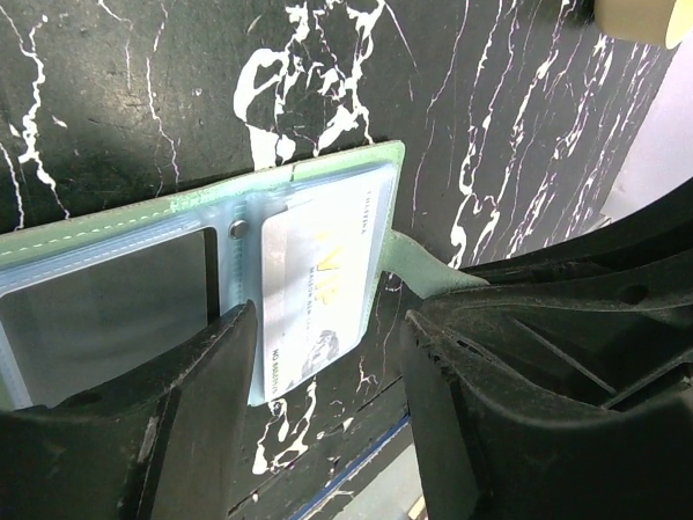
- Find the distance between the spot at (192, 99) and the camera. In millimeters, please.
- About 112 mm.
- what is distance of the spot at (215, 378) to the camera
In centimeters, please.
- About 10.1 cm.
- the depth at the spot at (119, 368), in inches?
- About 5.0 in.
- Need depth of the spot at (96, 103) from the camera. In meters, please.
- About 0.096 m.
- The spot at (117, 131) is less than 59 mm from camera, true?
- Nope.
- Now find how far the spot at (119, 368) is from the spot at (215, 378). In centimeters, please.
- About 4.5 cm.
